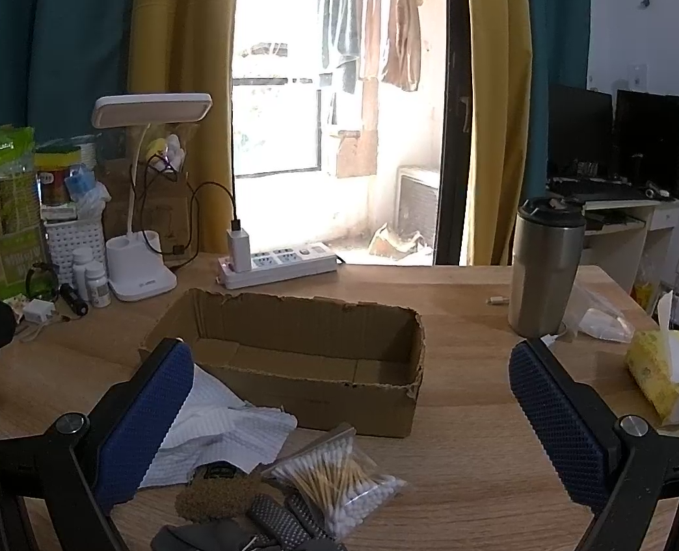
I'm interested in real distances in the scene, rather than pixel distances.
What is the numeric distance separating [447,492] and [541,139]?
1.11 meters

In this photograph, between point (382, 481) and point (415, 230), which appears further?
point (415, 230)

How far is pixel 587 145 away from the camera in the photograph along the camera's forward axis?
145.5 centimetres

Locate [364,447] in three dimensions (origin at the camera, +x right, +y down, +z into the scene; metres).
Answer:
(0.021, 0.152, 0.329)

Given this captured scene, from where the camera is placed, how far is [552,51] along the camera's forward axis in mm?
1252

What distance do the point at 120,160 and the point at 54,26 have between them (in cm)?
32.7

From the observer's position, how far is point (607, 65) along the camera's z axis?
1529mm

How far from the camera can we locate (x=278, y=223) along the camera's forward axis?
7.893 feet

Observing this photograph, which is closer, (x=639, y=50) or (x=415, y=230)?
(x=639, y=50)

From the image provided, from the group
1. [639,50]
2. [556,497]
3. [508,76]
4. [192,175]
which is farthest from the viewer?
[639,50]

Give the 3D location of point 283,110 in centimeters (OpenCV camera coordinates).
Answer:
(-29.8, -85.0, 194.4)

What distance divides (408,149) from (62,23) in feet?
5.30

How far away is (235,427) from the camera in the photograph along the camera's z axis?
28.3 cm

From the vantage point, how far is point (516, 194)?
3.614 ft

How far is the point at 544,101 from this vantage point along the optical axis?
101.8 cm

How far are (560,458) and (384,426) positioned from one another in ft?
0.88

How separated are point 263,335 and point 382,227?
2.07 m

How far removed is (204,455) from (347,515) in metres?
0.11

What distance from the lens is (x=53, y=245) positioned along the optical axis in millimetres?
505

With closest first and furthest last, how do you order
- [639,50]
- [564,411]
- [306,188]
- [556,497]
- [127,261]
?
[564,411]
[556,497]
[127,261]
[639,50]
[306,188]

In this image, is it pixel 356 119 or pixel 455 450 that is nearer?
pixel 455 450

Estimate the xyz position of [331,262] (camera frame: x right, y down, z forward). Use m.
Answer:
(-0.013, -0.021, 0.663)

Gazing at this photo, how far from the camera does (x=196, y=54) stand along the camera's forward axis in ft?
2.14
